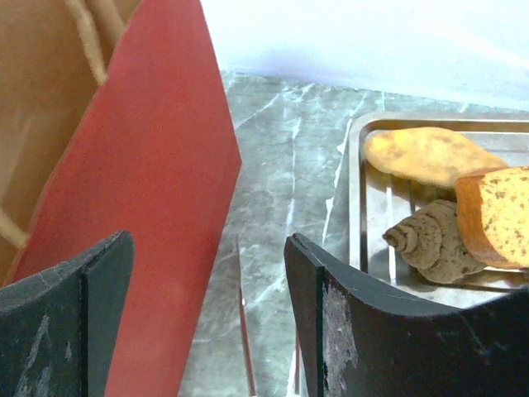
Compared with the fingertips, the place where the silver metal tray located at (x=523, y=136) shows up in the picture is higher.
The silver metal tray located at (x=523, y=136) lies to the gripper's right.
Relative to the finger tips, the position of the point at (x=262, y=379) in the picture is lower.
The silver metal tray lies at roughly 38.6 cm from the camera.
